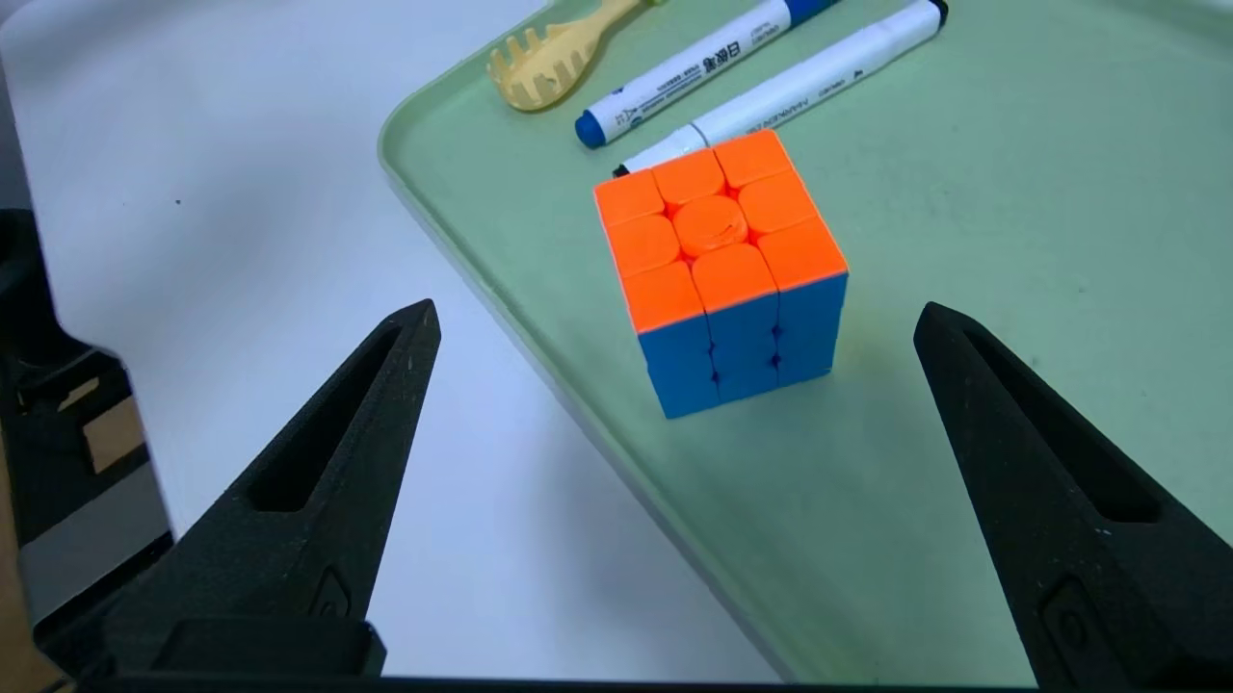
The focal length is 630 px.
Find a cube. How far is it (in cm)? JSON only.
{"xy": [729, 263], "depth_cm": 15.9}
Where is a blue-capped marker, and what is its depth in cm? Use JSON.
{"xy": [674, 78], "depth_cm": 26.3}
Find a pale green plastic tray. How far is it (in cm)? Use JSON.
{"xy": [1016, 166], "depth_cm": 22.5}
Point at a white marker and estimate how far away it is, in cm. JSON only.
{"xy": [853, 59], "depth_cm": 24.7}
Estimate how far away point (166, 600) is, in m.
0.07
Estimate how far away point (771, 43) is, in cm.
27.9
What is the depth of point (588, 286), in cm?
23.8
